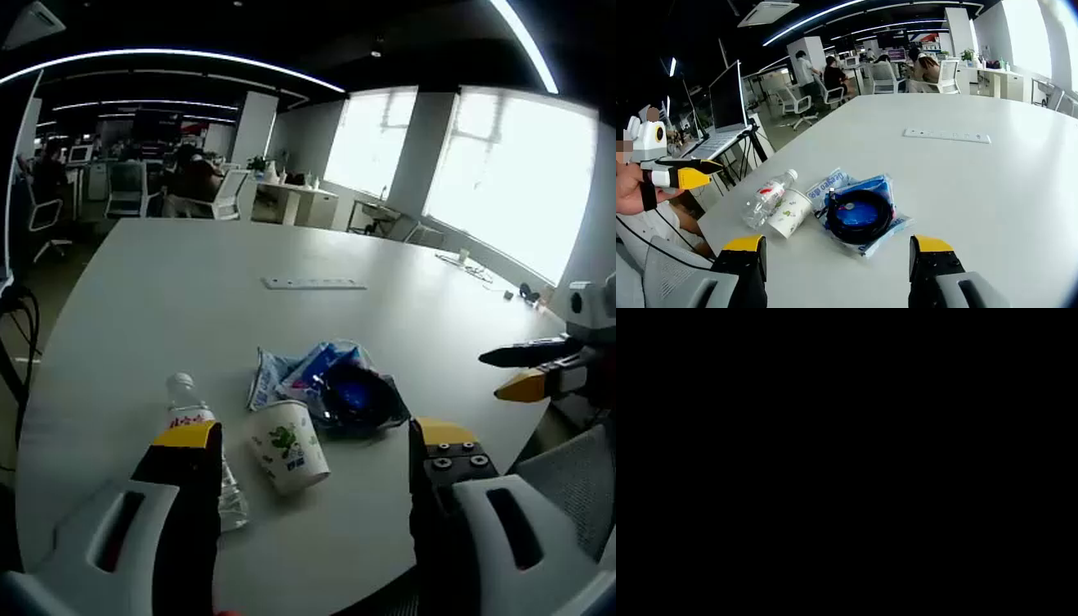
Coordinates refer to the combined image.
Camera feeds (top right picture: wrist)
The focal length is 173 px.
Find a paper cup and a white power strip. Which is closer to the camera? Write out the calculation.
Paper cup: pixel (791, 212), depth ≈ 28.7 cm
White power strip: pixel (946, 136), depth ≈ 44.0 cm
Compare the depths: 28.7 < 44.0
Answer: paper cup
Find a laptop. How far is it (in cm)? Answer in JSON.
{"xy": [726, 101], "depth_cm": 54.4}
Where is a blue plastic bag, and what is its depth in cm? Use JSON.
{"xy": [879, 186], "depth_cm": 30.0}
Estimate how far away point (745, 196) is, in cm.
44.7
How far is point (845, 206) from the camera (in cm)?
29.8
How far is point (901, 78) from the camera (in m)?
2.367
